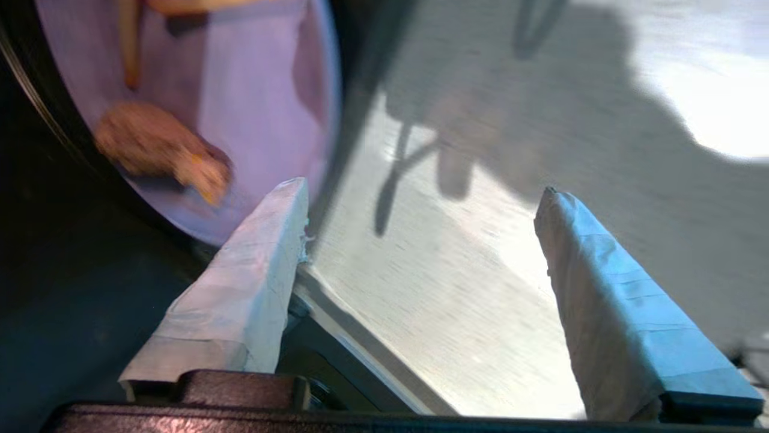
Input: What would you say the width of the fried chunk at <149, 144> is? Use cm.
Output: I'd put it at 3.7 centimetres.
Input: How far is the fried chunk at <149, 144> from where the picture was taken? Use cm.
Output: Approximately 22.0 centimetres.
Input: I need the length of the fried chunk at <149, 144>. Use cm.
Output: I'd put the fried chunk at <149, 144> at 8.1 centimetres.
